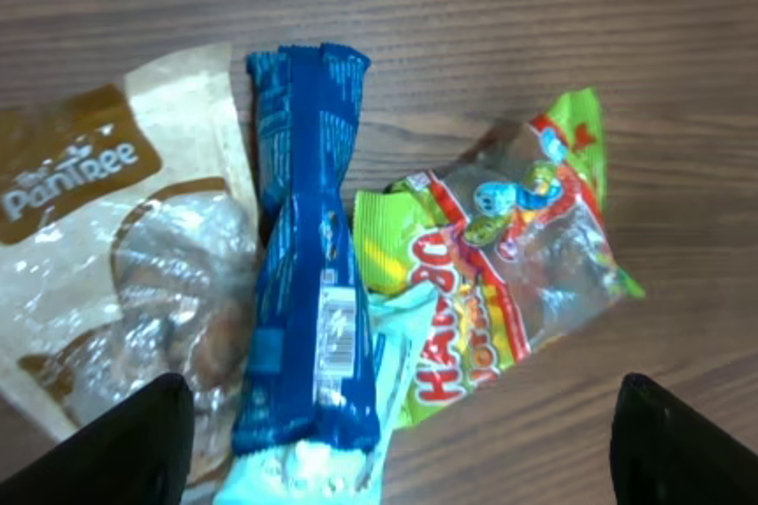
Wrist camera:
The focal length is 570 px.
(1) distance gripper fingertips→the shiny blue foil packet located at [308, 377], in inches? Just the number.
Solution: 5.6
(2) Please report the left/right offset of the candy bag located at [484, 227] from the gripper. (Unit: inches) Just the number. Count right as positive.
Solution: +1.8
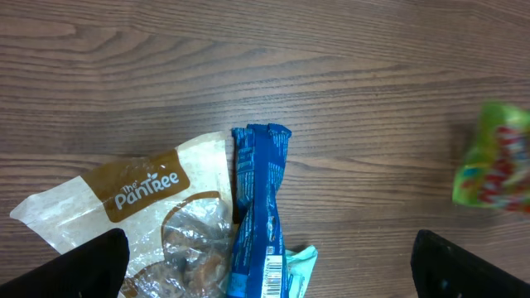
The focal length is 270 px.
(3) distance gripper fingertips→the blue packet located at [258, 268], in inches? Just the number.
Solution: 5.2
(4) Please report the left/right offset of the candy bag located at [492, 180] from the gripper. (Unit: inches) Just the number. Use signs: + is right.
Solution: +9.9
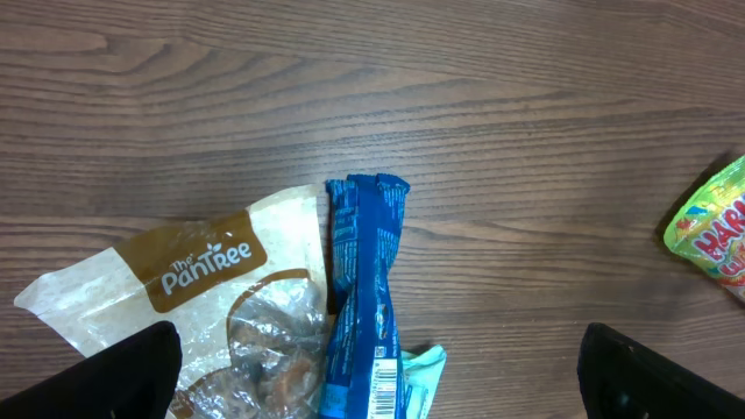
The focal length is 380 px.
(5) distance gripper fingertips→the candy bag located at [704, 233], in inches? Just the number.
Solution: 14.9
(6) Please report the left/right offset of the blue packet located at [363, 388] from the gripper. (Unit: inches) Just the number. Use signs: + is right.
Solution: -0.2
